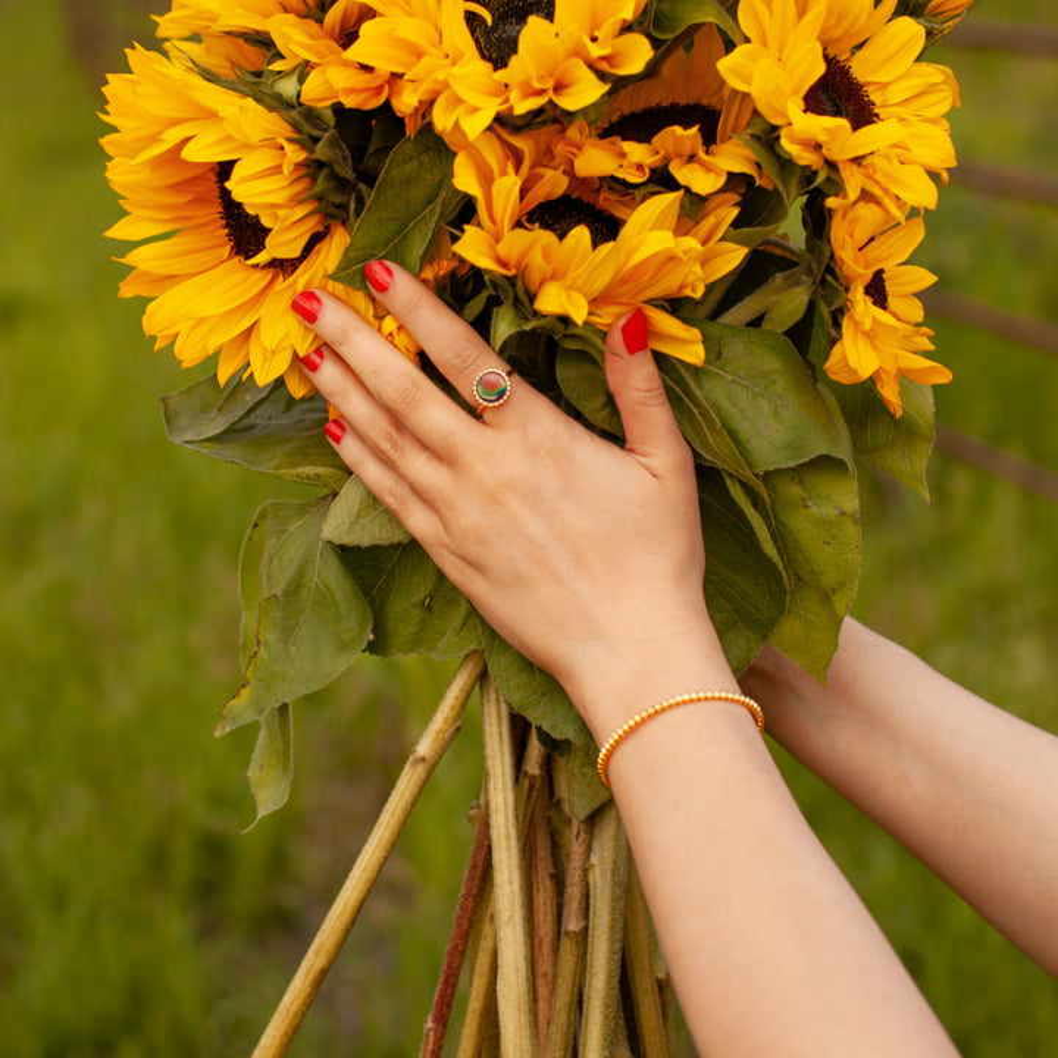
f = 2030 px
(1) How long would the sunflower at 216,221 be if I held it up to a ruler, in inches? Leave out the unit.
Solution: 5.4
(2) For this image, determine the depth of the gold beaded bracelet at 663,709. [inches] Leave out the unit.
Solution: 27.3
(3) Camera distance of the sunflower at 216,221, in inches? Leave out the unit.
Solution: 29.3
